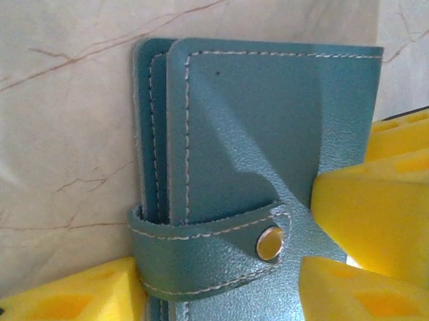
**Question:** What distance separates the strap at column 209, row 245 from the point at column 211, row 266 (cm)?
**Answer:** Approx. 0.6 cm

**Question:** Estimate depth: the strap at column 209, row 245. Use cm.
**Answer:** Approx. 7.8 cm

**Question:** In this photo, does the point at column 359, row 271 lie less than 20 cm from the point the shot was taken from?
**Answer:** Yes

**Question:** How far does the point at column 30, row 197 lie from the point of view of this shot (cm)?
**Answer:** Approx. 7.1 cm

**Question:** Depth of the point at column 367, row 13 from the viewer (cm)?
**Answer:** Approx. 11.2 cm

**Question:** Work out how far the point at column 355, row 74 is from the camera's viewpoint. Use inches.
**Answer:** Approx. 3.5 in

